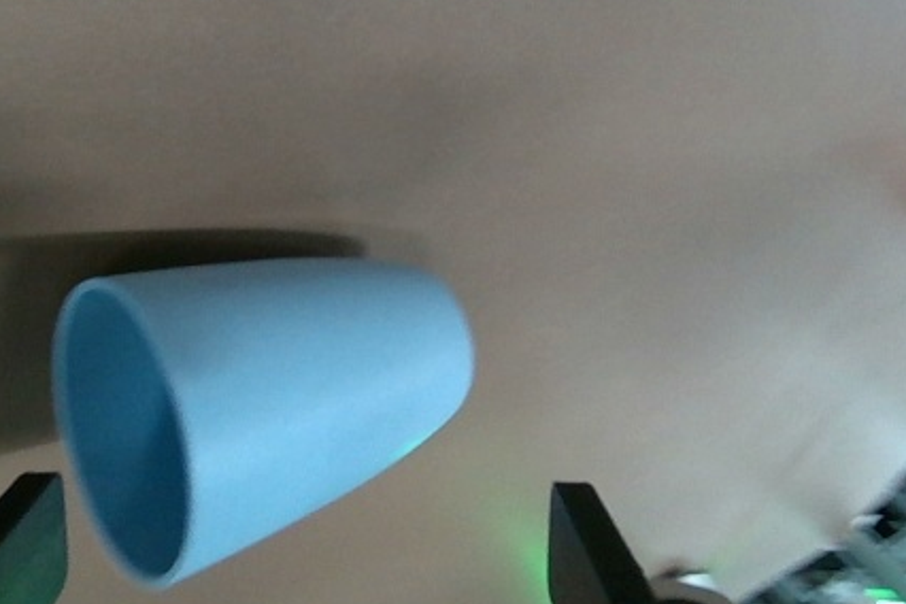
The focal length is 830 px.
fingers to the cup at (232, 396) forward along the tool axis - 0.7 centimetres
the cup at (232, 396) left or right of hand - Left
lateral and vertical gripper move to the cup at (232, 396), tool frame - Left: 1.6 centimetres, up: 2.4 centimetres
